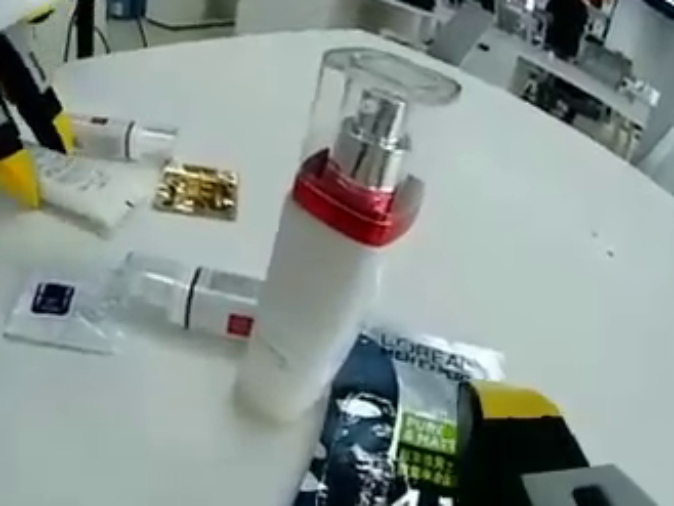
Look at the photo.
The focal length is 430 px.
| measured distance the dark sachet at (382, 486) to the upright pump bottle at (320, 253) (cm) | 12.6 |
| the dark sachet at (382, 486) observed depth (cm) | 18.6 |
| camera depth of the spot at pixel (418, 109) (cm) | 11.3 |
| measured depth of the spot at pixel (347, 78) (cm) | 11.6 |
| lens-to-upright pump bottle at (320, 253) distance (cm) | 13.5 |
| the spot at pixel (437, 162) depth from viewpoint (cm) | 48.9 |
